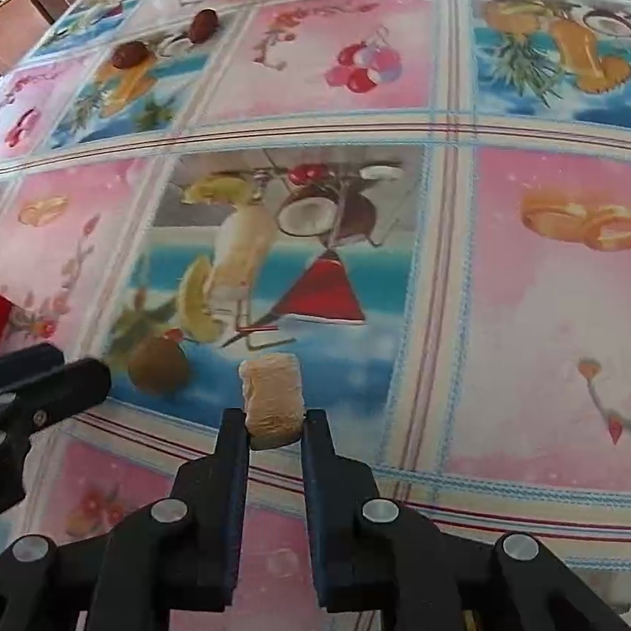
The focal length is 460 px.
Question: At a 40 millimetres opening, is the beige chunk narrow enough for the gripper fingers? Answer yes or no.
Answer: Yes

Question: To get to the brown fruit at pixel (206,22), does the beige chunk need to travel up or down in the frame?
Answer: up

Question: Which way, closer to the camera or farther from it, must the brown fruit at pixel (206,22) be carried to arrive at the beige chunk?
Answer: closer

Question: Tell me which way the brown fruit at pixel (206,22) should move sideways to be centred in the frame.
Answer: right

